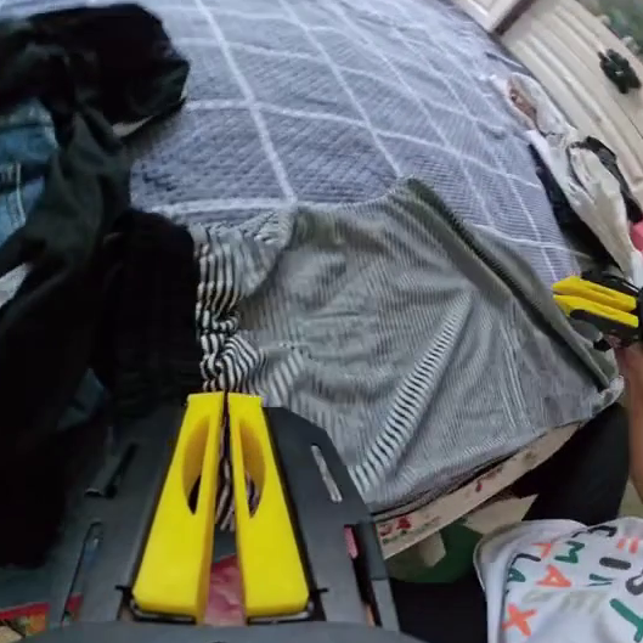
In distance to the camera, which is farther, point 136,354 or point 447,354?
point 447,354

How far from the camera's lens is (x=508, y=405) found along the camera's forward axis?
399 millimetres

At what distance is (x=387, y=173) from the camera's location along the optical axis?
46.0 centimetres

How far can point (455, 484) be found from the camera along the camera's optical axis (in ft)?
1.057

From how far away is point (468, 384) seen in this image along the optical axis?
376 millimetres

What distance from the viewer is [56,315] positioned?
0.131 meters

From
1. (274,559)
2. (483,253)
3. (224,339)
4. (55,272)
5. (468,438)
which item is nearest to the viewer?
(274,559)

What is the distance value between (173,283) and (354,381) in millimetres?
175

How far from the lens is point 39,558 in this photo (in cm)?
13.7

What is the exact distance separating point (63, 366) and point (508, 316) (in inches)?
19.68

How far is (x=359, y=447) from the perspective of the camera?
287mm

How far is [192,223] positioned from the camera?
0.953ft

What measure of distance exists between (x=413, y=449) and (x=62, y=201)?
1.120 ft

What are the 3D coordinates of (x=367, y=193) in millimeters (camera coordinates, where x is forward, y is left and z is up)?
(419, -61, 155)

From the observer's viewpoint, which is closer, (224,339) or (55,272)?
(55,272)

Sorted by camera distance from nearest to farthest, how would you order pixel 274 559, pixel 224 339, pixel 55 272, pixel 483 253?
pixel 274 559 → pixel 55 272 → pixel 224 339 → pixel 483 253

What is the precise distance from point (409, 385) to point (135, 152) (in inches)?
14.02

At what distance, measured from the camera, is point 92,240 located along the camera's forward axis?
16.3 cm

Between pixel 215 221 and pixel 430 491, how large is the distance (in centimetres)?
31.8

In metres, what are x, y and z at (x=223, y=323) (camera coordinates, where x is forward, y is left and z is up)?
(0.243, 0.071, -0.001)

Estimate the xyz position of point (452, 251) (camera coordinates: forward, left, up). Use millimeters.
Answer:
(436, -169, 93)

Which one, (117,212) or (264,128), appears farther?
(264,128)

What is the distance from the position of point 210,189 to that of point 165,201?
1.83 inches
